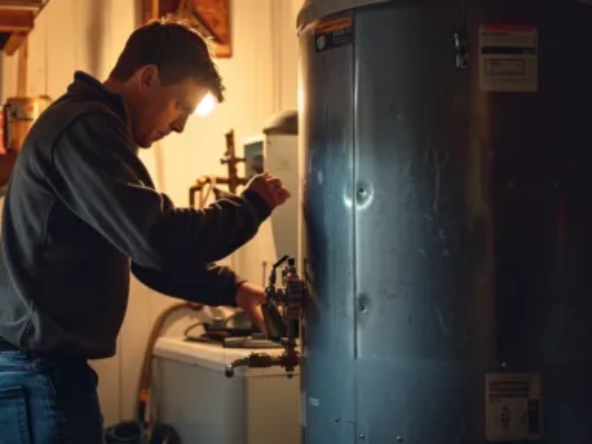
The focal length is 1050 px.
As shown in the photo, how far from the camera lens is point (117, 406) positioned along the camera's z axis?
3545mm

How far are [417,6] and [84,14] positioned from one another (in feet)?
6.73

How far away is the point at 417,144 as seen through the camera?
172 centimetres

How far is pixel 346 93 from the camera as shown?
5.86 feet

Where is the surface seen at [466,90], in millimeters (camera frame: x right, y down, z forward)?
(271, -211, 1716)

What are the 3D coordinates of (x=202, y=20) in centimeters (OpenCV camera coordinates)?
(-33, -71, 367)

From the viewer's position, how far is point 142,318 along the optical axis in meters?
3.59

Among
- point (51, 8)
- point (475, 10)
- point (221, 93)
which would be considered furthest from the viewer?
point (51, 8)

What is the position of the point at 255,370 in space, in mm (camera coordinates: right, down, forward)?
(-112, 406, 2866)

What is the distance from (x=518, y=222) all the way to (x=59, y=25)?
7.26 feet

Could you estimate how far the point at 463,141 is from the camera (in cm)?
171

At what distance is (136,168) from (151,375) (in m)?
1.84

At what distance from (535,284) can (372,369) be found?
298mm

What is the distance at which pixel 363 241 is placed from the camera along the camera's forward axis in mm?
1761

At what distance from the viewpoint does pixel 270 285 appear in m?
1.99

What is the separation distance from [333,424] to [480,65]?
659 millimetres

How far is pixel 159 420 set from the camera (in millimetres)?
3410

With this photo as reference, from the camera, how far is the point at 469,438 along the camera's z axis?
1733 mm

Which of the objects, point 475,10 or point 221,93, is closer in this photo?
point 475,10

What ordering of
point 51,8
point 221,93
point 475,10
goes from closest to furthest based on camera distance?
point 475,10, point 221,93, point 51,8

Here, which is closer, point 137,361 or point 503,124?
point 503,124

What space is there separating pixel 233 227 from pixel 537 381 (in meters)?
0.56

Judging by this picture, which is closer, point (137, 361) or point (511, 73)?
point (511, 73)
